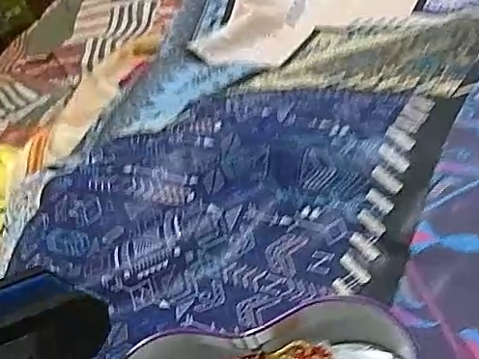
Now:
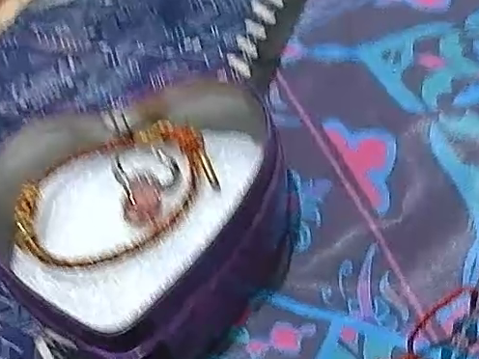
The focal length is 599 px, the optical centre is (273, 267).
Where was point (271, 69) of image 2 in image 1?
[401, 257]
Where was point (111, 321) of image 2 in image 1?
out of view
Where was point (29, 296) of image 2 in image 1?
out of view
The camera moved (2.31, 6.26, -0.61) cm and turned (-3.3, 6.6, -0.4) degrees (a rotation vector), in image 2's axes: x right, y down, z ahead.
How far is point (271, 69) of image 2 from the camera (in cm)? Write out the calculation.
In image 1: (401, 257)
Lens distortion: too large to triangulate
Depth by eye: about 22.9 cm
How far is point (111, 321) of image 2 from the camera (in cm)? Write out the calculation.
In image 1: out of view, so can't triangulate
Depth by eye: about 14.4 cm
